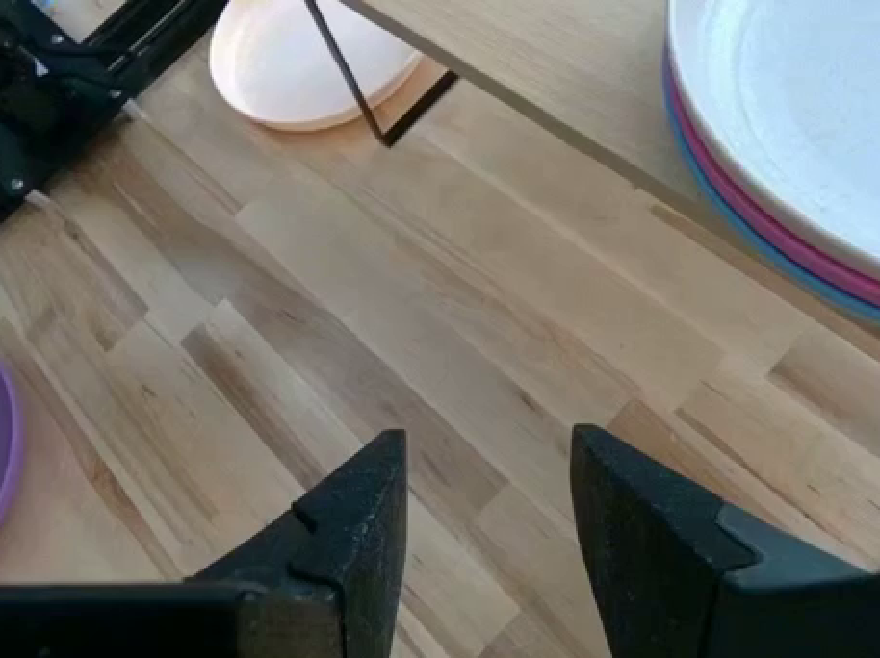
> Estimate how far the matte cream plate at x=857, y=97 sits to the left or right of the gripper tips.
right by 12.2cm
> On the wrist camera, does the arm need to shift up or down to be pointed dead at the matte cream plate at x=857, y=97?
up
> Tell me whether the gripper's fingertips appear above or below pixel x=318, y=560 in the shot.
above
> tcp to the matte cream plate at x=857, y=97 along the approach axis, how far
11.3cm
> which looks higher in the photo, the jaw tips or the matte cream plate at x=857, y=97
the matte cream plate at x=857, y=97
